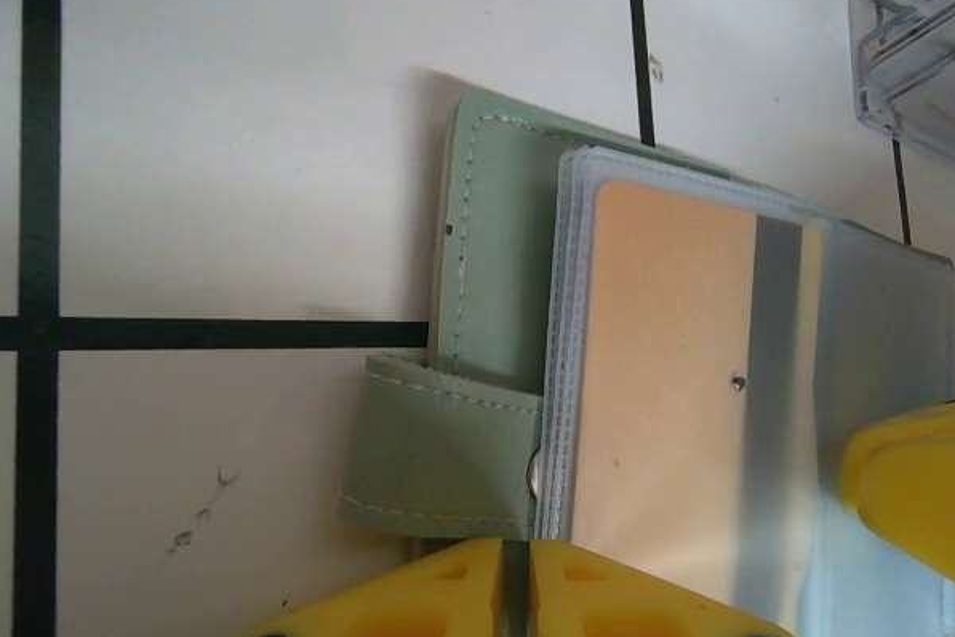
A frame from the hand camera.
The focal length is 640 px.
Q1. Shift needed to aim at the strap at pixel column 443, row 442, excluding any forward motion?
(a) left: 1.0cm / down: 2.2cm
(b) left: 1.0cm / up: 2.2cm
A1. b

Q2. Estimate the camera's range to the strap at pixel column 443, row 442.
(a) 8.5cm
(b) 3.9cm
(c) 18.2cm
A2. a

